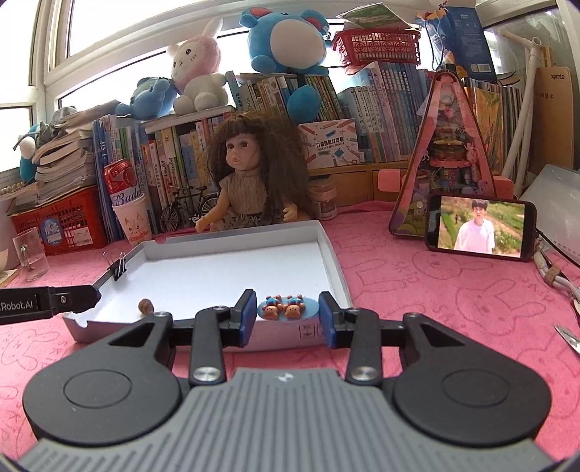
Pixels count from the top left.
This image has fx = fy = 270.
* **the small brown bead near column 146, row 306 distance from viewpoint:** 0.27 metres
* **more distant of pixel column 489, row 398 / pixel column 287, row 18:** pixel column 287, row 18
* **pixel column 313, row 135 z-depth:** 0.53 metres
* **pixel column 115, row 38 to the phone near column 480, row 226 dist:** 1.05 metres
